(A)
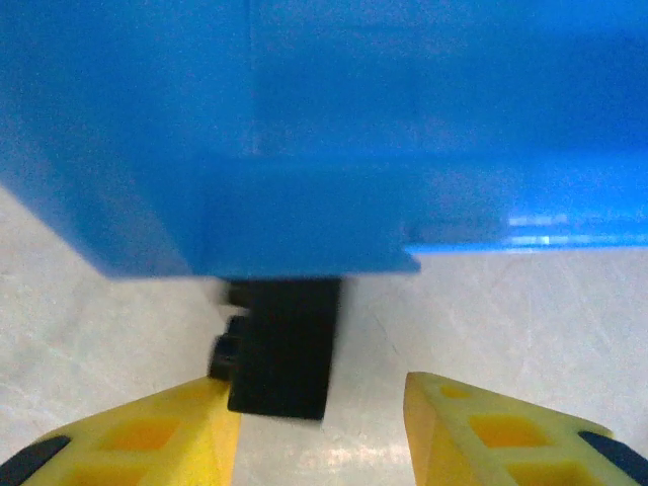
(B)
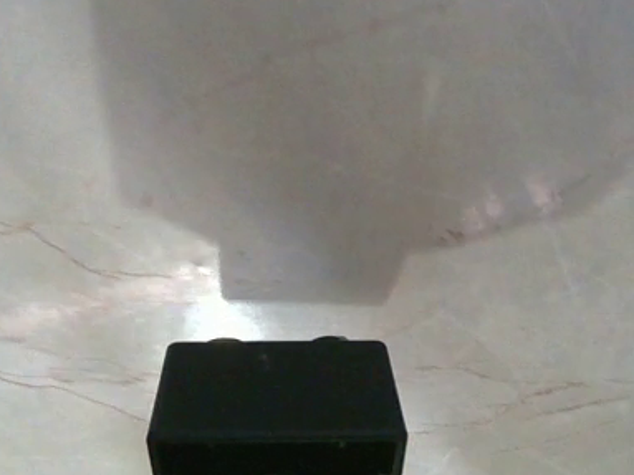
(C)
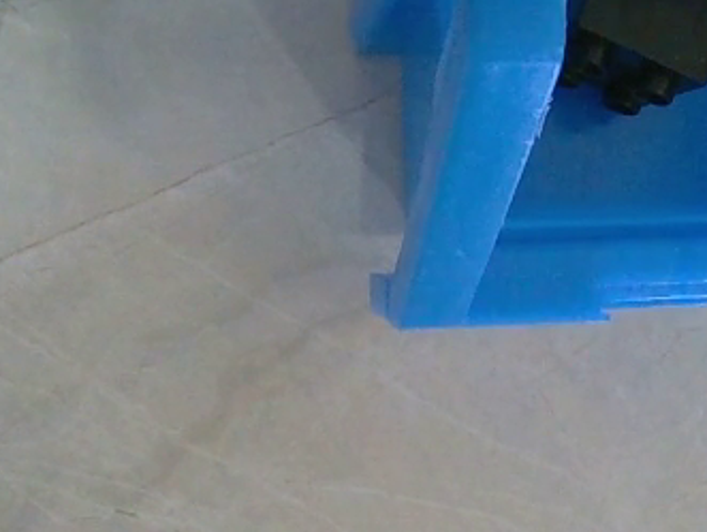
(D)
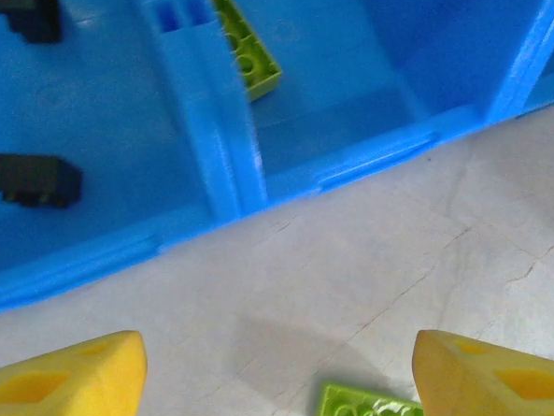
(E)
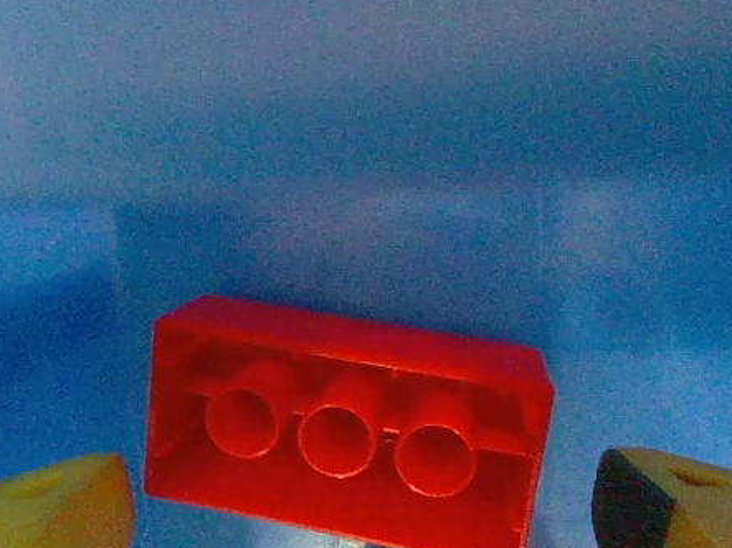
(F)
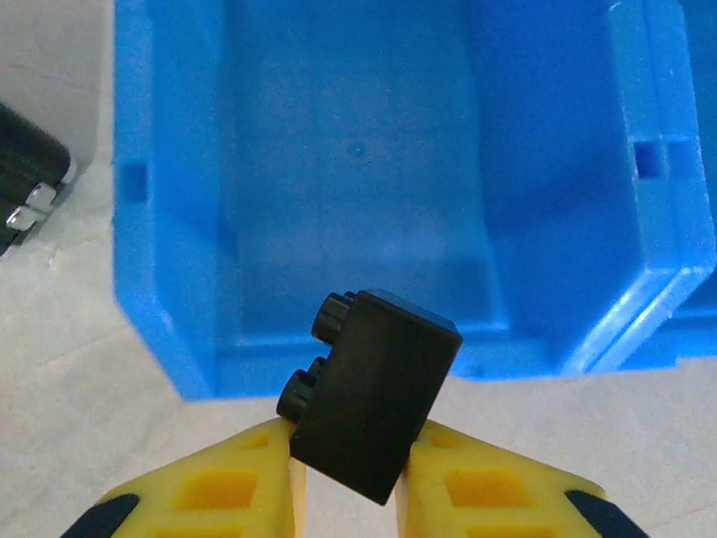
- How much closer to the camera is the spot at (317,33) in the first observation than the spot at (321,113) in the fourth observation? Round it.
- 14 centimeters
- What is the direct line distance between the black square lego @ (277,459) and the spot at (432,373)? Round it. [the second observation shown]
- 6 centimeters
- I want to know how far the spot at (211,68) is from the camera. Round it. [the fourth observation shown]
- 12 centimeters
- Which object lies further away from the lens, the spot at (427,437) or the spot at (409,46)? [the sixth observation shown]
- the spot at (409,46)
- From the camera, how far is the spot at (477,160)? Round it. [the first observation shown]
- 10 centimeters
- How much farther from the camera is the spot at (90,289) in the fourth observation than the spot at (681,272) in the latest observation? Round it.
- 8 centimeters
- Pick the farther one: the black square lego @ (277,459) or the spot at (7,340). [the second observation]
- the spot at (7,340)
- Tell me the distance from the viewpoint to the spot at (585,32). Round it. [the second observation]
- 11 centimeters
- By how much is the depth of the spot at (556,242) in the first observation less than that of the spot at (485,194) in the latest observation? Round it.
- 13 centimeters
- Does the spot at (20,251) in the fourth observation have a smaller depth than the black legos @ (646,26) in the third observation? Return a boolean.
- false
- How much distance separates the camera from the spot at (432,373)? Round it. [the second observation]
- 13 centimeters
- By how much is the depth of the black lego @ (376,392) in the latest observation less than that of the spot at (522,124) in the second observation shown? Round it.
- 3 centimeters
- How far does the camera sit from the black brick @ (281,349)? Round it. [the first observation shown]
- 8 centimeters
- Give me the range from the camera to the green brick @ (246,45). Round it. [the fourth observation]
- 22 centimeters
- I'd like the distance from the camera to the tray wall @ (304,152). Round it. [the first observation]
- 10 centimeters
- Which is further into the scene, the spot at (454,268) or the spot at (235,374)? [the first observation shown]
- the spot at (454,268)
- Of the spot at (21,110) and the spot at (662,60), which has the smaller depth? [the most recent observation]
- the spot at (662,60)
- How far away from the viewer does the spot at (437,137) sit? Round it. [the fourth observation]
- 20 centimeters
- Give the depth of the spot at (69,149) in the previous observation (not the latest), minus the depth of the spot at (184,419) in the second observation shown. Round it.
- 5 centimeters
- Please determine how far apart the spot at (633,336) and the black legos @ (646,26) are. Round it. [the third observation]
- 8 centimeters
